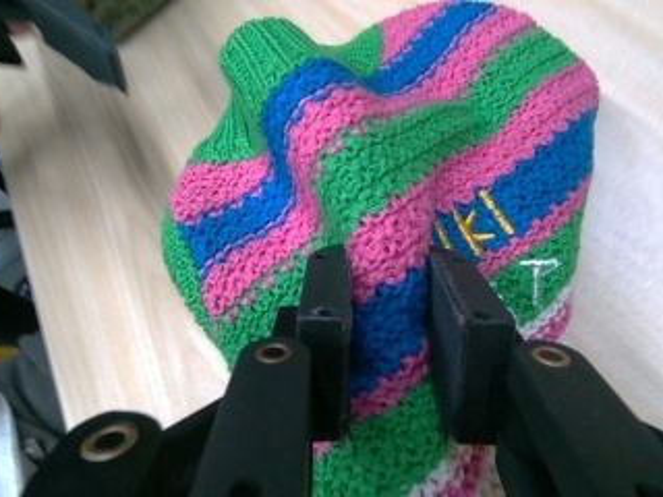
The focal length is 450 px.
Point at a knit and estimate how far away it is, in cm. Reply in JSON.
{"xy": [398, 143], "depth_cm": 9.5}
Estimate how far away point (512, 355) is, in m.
0.069
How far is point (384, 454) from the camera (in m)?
0.089
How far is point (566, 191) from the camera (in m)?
0.112
